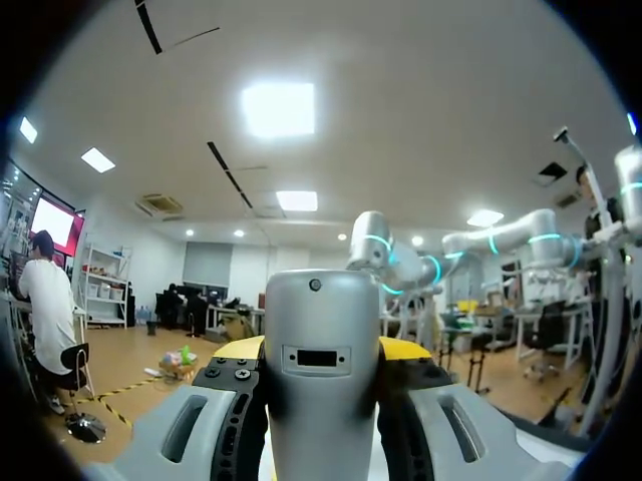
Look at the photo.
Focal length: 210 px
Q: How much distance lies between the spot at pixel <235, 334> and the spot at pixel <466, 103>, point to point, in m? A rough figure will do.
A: 4.3
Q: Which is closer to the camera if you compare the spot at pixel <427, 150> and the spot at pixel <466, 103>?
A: spot at pixel <466, 103>
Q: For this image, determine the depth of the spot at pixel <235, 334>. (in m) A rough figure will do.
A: 3.1
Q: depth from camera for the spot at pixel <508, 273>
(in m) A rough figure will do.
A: 4.0
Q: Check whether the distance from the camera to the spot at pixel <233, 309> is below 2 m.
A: Nope
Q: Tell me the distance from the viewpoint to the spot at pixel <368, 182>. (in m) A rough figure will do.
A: 2.8
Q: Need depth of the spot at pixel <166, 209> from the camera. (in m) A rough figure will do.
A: 3.3
